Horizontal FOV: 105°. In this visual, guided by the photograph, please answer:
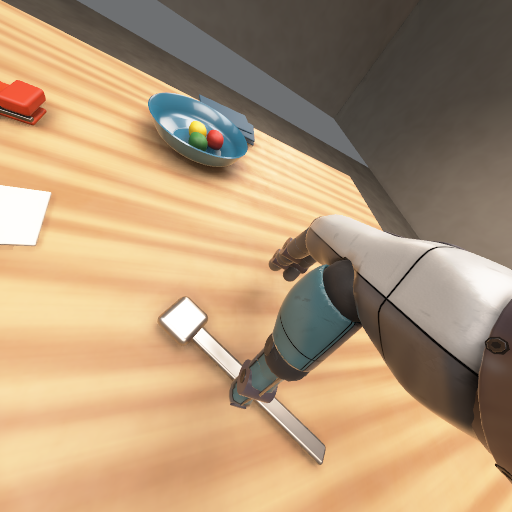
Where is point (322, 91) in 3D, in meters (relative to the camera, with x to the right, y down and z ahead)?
(1.735, -4.292, 5.097)

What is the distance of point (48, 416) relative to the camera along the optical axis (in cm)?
13.6

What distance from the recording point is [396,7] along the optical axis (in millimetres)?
4036

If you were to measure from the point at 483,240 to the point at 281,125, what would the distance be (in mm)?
3350

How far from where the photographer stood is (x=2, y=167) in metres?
0.206

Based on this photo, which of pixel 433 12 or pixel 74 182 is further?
pixel 433 12

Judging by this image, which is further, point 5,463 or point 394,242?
point 5,463

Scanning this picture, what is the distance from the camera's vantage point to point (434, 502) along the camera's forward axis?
0.765ft

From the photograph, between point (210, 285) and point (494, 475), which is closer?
point (210, 285)

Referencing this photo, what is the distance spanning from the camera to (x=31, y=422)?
13.2 centimetres

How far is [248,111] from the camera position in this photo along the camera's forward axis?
2.761 meters

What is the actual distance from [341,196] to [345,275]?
0.612 meters

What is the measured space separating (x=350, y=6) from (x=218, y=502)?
6.746 m

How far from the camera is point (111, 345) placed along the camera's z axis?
0.172 m

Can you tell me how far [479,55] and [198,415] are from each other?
5.599 m

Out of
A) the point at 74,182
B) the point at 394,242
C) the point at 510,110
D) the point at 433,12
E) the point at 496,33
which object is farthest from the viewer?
the point at 433,12

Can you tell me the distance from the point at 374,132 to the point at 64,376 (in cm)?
592.0

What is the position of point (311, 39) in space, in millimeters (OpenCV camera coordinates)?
(1213, -4730, 4268)

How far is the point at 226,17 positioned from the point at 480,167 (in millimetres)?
5252

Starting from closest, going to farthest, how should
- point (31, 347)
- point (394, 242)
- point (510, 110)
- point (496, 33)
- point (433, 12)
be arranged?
1. point (394, 242)
2. point (31, 347)
3. point (510, 110)
4. point (496, 33)
5. point (433, 12)

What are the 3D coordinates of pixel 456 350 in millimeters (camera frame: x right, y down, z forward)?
(52, 24, 50)

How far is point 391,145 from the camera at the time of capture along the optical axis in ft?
13.314

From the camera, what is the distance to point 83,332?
0.168m
